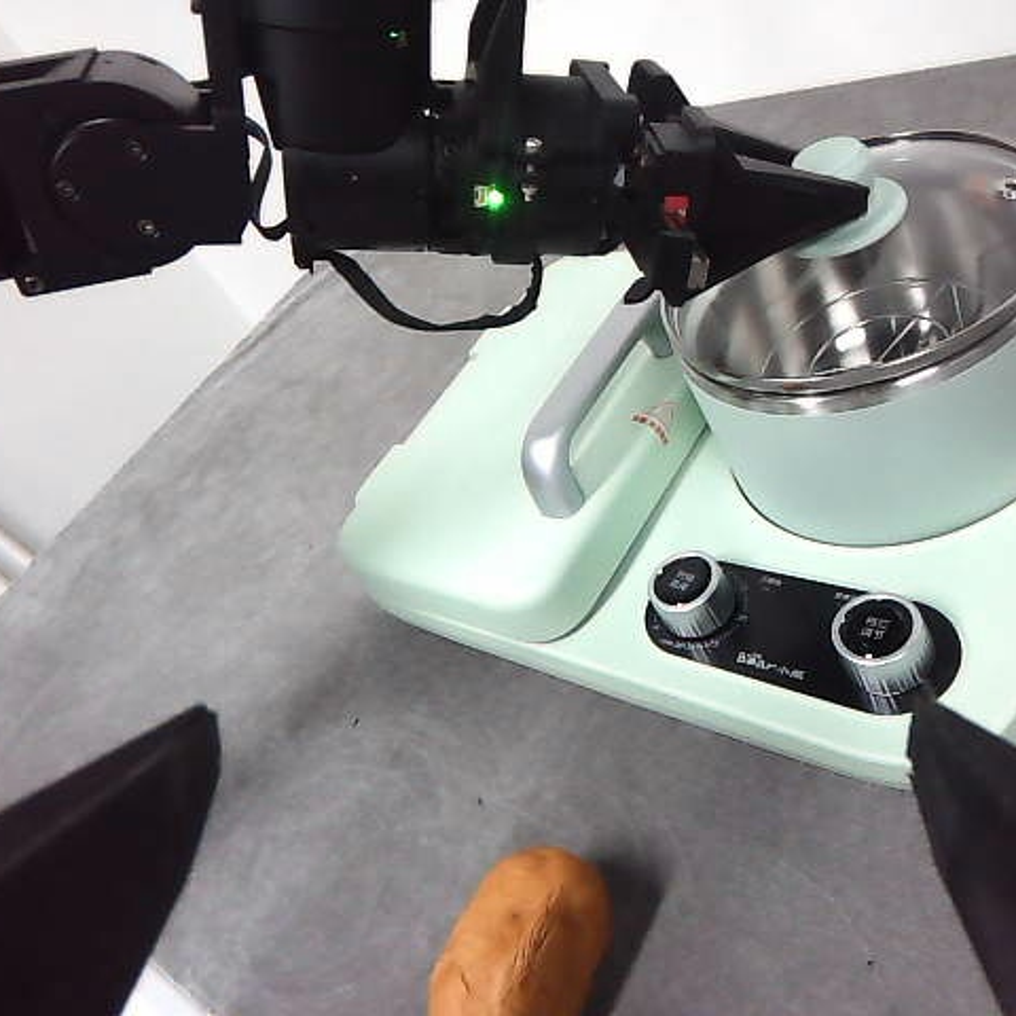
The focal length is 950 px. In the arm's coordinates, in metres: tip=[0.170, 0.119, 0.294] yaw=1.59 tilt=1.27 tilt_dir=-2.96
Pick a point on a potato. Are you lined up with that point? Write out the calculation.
Potato: at (521, 936)
Where the gripper would land if lowered vertically: below the image
Gap right in the image ≈ -0.133 m
Gap up in the image ≈ 0.096 m
Image right, in the arm's axes = (cos(yaw), sin(yaw)) = (cos(1.59), sin(1.59)) = (-0.019, 1.000)
Image up, in the arm's axes = (-sin(yaw), cos(yaw)) = (-1.000, -0.019)
Move = gap right × image right + gap up × image up = -0.133 × (-0.019, 1.000) + 0.096 × (-1.000, -0.019) = (-0.093, -0.135) m
Goal = tip + move = (0.170, 0.119) + (-0.093, -0.135) = (0.077, -0.016) m
Distance to move = √((-0.093)² + (-0.135)²) = 0.164 m
Lined up (within 0.02 m)? 0.164 ≥ 0.02, so no
